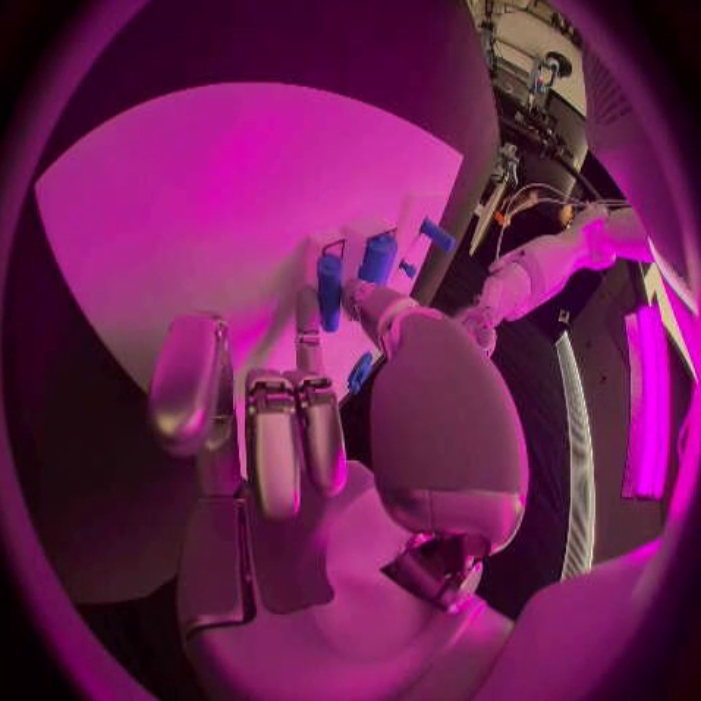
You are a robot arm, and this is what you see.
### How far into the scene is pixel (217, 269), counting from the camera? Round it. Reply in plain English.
Pixel (217, 269) is at a depth of 8 centimeters.

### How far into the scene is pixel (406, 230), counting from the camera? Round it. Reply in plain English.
Pixel (406, 230) is at a depth of 20 centimeters.

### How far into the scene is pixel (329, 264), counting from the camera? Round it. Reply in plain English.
Pixel (329, 264) is at a depth of 11 centimeters.

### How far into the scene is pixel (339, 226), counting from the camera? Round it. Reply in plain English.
Pixel (339, 226) is at a depth of 13 centimeters.

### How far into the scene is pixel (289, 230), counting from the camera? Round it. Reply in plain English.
Pixel (289, 230) is at a depth of 10 centimeters.

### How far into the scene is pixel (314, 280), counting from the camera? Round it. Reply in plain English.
Pixel (314, 280) is at a depth of 13 centimeters.

